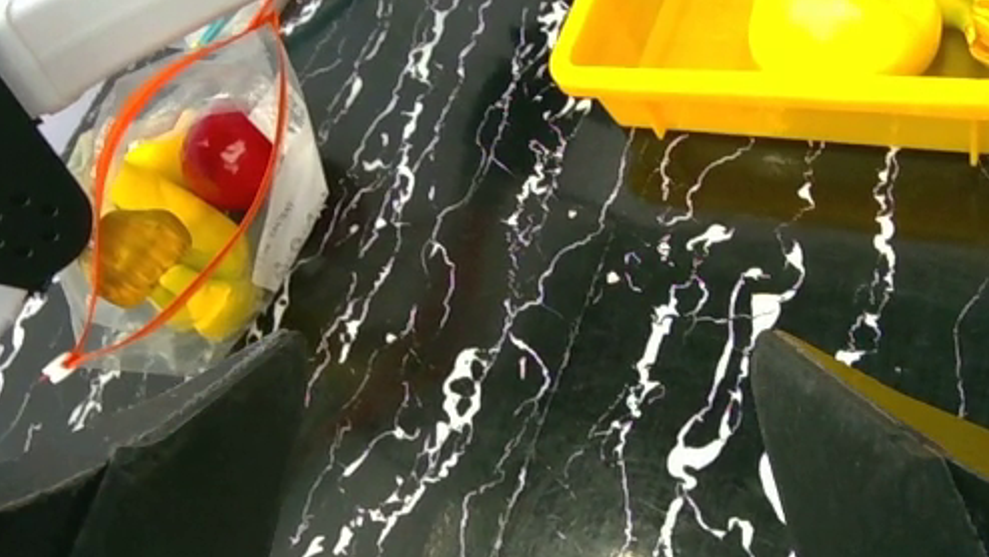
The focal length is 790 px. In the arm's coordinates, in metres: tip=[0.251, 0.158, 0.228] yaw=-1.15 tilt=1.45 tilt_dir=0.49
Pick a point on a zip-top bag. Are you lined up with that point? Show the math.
Zip-top bag: at (189, 231)
Where the gripper would land if lowered straight down: (775, 551)
Error right in the picture ≈ -0.298 m
Error up in the picture ≈ 0.195 m
Picture right, in the arm's axes = (cos(yaw), sin(yaw)) = (cos(-1.15), sin(-1.15)) = (0.408, -0.913)
Picture up, in the arm's axes = (-sin(yaw), cos(yaw)) = (0.913, 0.408)
Move = error right × picture right + error up × picture up = -0.298 × (0.408, -0.913) + 0.195 × (0.913, 0.408) = (0.056, 0.352) m
New position = tip + move = (0.251, 0.158) + (0.056, 0.352) = (0.307, 0.510) m
Length of the move = √(0.056² + 0.352²) = 0.356 m
Lined up (within 0.02 m)? 0.356 ≥ 0.02, so no
